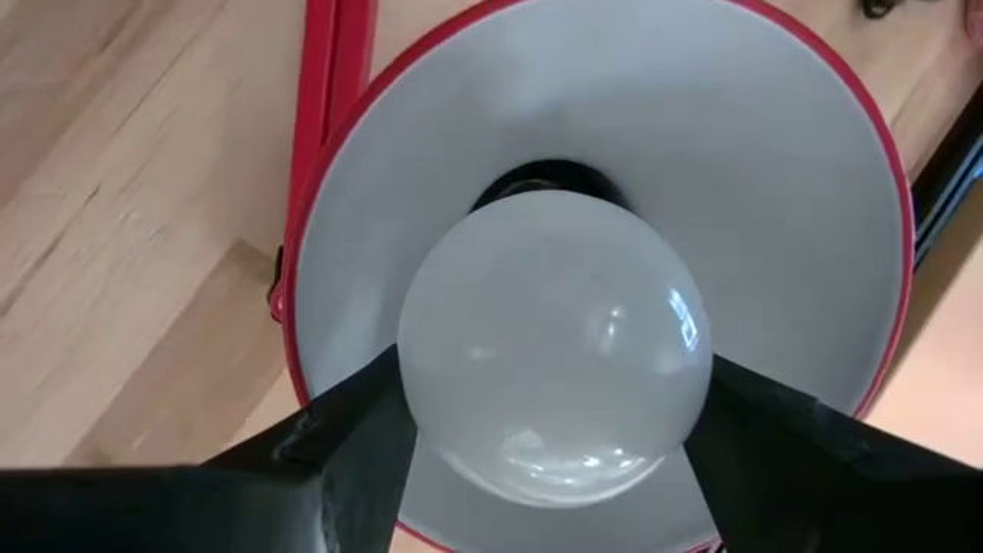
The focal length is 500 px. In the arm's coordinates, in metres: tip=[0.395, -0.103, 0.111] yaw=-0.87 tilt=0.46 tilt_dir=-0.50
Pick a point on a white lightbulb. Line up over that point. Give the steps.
White lightbulb: pixel (555, 354)
Going straight down, the gripper lands at: (547, 362)
Offset right in the picture: about -0.013 m
Offset up in the picture: about 0.012 m
Picture right, in the arm's axes = (cos(yaw), sin(yaw)) = (cos(-0.87), sin(-0.87)) = (0.645, -0.764)
Picture up, in the arm's axes = (-sin(yaw), cos(yaw)) = (0.764, 0.645)
Move = offset right * picture right + offset up * picture up = -0.013 * (0.645, -0.764) + 0.012 * (0.764, 0.645) = (0.001, 0.018) m
Goal = tip + move = (0.395, -0.103) + (0.001, 0.018) = (0.396, -0.085) m
Distance to move = sqrt(0.001^2 + 0.018^2) = 0.018 m
Lined up already (within 0.02 m)? 0.018 < 0.02, so yes
